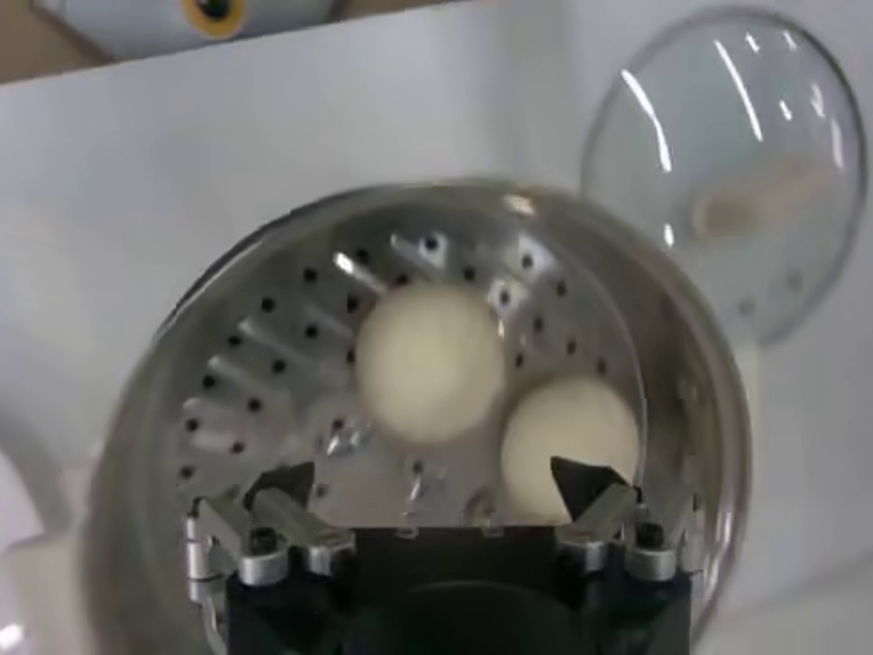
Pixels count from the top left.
Operator: the small cream-white dough bun seen at (430, 344), width
Robot: 7.1 cm
Operator: Depth estimate for the small cream-white dough bun seen at (430, 344), please.
Robot: 27.2 cm
